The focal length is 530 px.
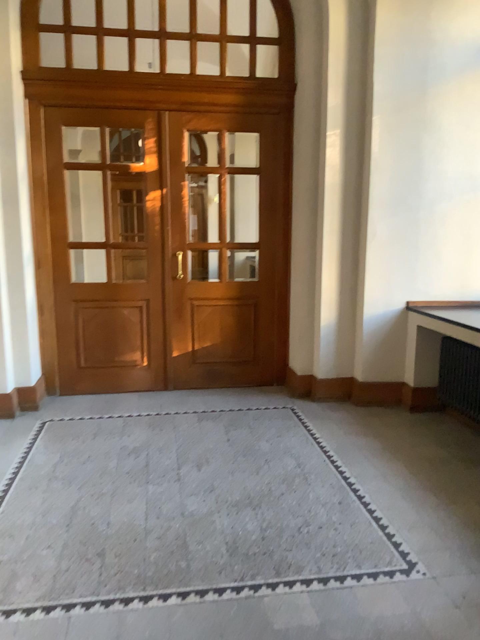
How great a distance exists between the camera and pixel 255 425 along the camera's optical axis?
432cm

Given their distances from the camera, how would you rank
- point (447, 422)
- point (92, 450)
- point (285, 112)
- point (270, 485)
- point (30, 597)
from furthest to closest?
point (285, 112) → point (447, 422) → point (92, 450) → point (270, 485) → point (30, 597)

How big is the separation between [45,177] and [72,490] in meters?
2.82

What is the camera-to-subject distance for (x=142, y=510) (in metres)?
2.99

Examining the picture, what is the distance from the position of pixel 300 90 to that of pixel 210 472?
133 inches

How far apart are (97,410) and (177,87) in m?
2.94

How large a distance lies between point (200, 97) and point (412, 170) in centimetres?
198

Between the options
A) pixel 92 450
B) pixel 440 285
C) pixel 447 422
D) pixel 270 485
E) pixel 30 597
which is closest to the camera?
pixel 30 597

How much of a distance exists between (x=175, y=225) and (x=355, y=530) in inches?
125

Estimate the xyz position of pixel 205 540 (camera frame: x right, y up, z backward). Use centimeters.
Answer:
(-17, -115, -271)

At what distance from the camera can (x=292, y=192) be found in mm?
4961

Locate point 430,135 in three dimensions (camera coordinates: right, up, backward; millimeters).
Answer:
(1597, 1488, -4453)

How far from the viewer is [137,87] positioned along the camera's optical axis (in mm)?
4703

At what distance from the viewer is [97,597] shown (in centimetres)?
228

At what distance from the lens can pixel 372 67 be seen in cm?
440

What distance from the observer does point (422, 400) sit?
4.62m

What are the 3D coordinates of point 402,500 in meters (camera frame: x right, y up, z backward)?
(0.96, -1.10, -3.12)

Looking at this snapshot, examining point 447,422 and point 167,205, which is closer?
point 447,422

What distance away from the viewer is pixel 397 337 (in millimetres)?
4727

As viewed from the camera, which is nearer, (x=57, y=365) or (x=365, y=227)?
(x=365, y=227)

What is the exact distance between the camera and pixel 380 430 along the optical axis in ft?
13.9

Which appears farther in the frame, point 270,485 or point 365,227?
point 365,227

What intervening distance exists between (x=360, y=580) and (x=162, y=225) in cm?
350
